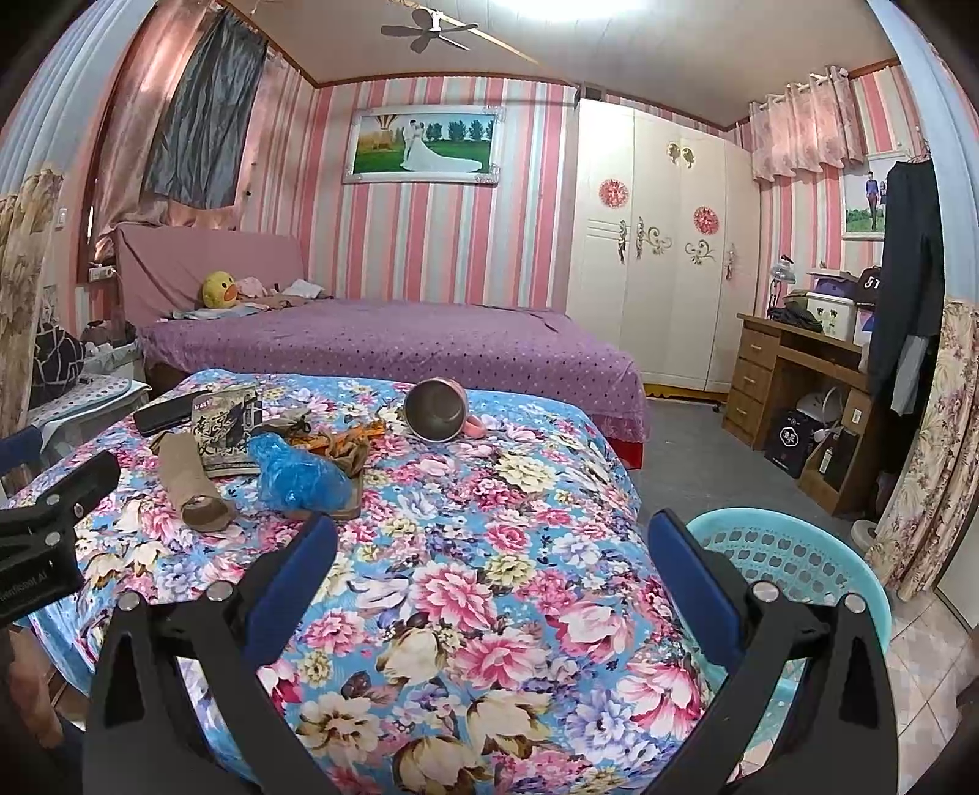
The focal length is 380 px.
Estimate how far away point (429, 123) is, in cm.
251.8
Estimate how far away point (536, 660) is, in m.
0.187
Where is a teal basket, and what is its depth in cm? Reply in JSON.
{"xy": [776, 548], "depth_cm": 30.9}
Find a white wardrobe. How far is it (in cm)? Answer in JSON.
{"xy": [667, 208], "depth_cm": 220.7}
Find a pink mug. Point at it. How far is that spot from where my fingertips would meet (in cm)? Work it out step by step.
Where the fingertips would meet: at (493, 505), depth ≈ 12.9 cm
Pink mug: at (436, 404), depth ≈ 48.0 cm
Ahead = object depth − fingertip depth = 48.0 − 12.9 = 35.1 cm
Right of the fingertips ≈ -7.0 cm
Down from the fingertips ≈ -3.3 cm
Straight-line distance = √(ahead² + right² + down²) = √(35.1² + (-7.0)² + (-3.3)²) = 35.9 cm
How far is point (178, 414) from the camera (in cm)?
40.8
